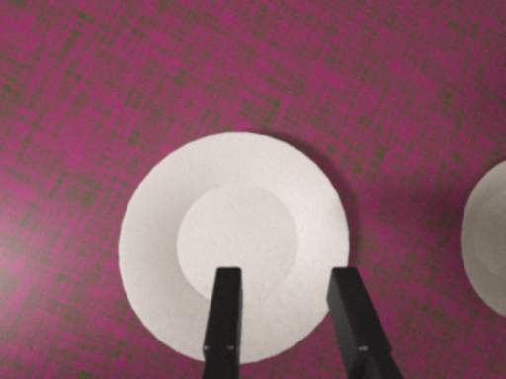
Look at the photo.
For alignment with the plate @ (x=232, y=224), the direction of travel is left.
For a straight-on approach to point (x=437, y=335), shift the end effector 0.149 m to the right and 0.145 m down.
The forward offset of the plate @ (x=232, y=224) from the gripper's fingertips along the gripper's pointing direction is 0.091 m.
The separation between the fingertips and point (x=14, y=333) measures 0.200 m.
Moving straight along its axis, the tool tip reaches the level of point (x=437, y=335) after 0.071 m.
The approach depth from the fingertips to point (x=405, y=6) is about 0.214 m.
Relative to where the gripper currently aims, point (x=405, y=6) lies 0.119 m to the right and 0.107 m up.
